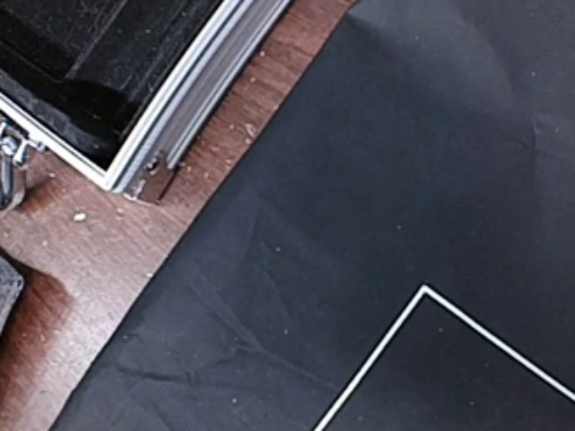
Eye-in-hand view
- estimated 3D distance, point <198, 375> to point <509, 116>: 0.130 m
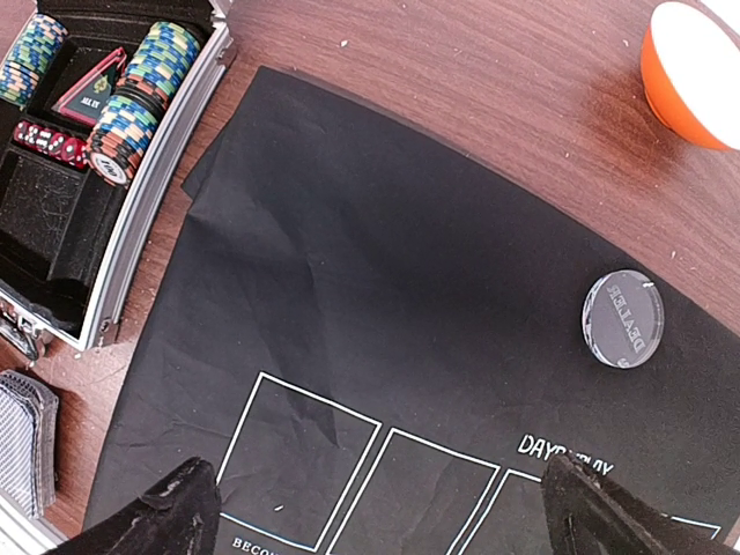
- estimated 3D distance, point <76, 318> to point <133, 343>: 0.040 m
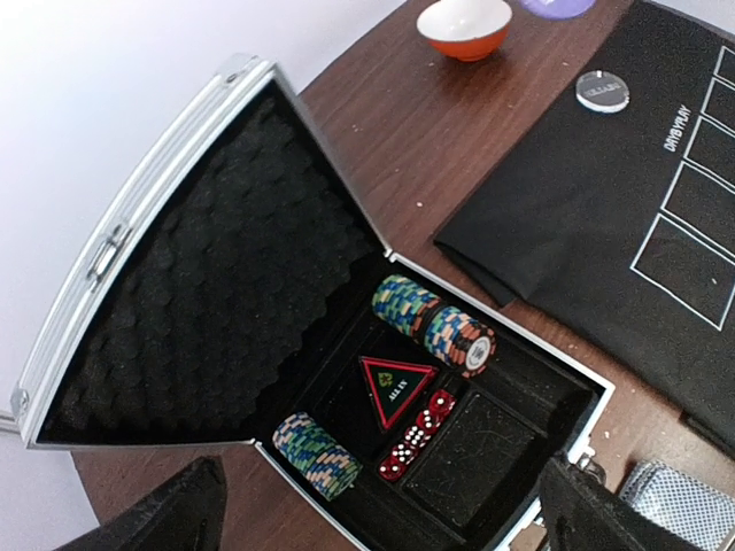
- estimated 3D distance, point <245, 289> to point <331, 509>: 0.183 m
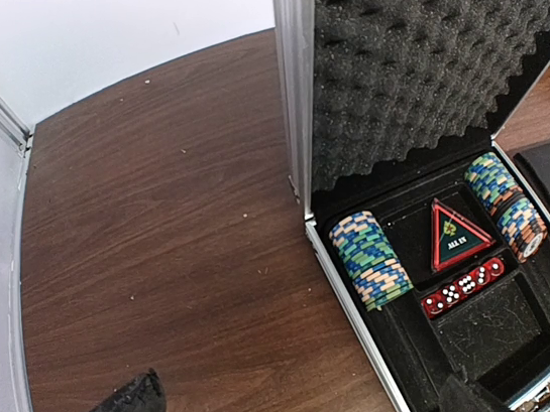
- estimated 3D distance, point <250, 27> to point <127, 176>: 0.280 m
